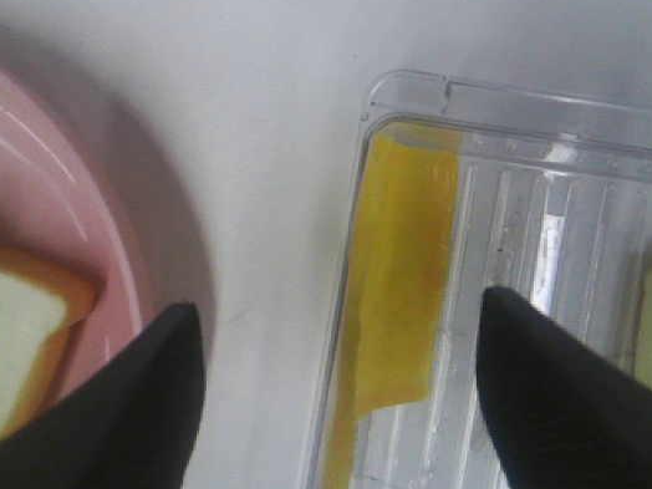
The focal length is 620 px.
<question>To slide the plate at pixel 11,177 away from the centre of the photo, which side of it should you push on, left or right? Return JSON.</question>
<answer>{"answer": "right"}</answer>
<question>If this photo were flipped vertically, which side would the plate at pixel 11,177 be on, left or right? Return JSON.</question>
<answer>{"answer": "left"}</answer>
